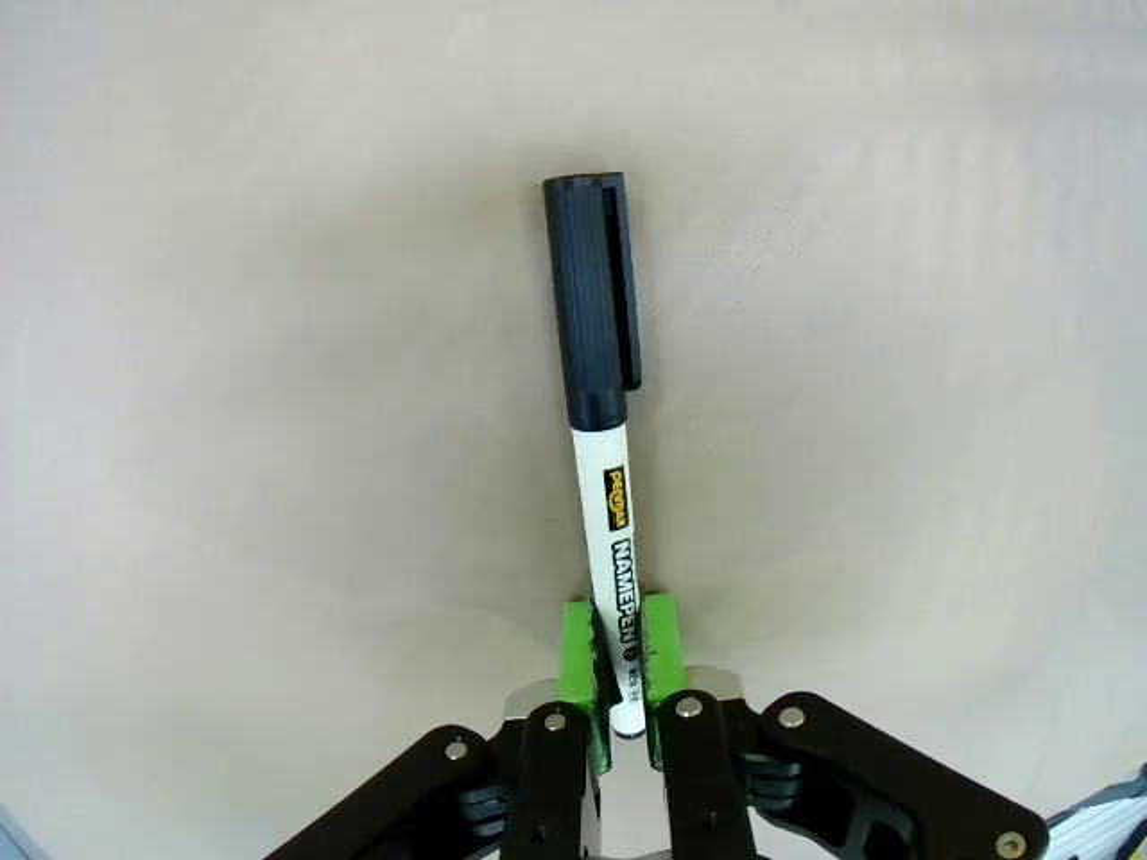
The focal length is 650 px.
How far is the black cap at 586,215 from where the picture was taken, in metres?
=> Looks like 0.111 metres.
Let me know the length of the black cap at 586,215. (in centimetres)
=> About 4.7 centimetres, I think.
